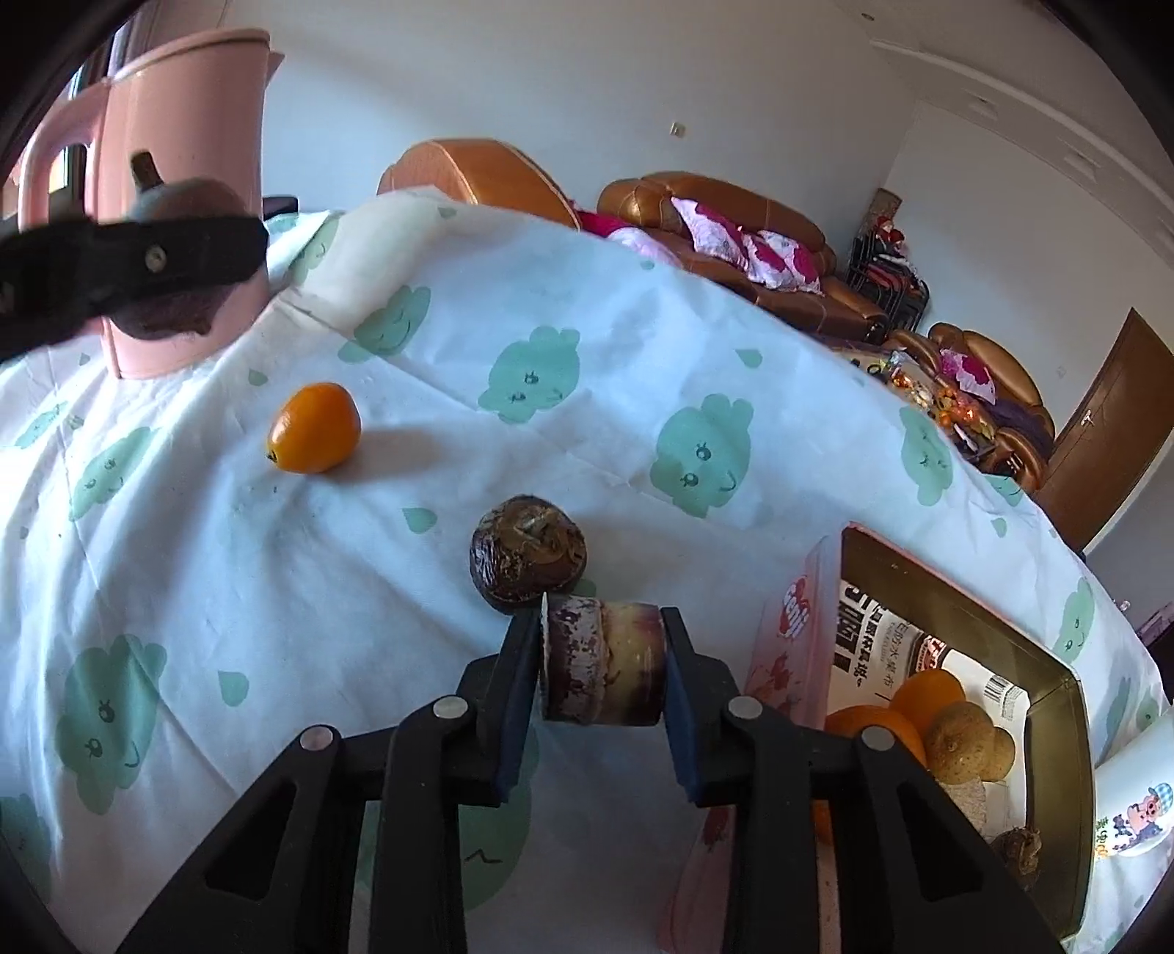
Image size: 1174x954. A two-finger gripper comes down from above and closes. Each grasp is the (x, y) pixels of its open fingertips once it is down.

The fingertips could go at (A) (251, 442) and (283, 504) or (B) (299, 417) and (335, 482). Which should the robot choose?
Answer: B

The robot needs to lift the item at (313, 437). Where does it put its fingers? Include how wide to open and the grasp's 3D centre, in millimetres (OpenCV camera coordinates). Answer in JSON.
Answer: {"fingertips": [[241, 457], [390, 421]], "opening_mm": 69, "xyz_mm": [-115, -28, 159]}

